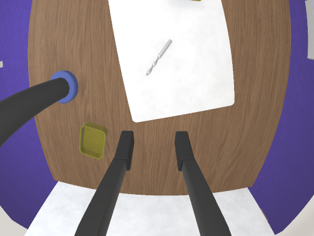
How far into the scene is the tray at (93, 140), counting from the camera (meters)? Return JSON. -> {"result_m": 0.420}
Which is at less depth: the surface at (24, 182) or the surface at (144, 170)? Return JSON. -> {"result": "surface at (144, 170)"}
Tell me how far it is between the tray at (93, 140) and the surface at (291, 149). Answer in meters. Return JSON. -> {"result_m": 2.195}
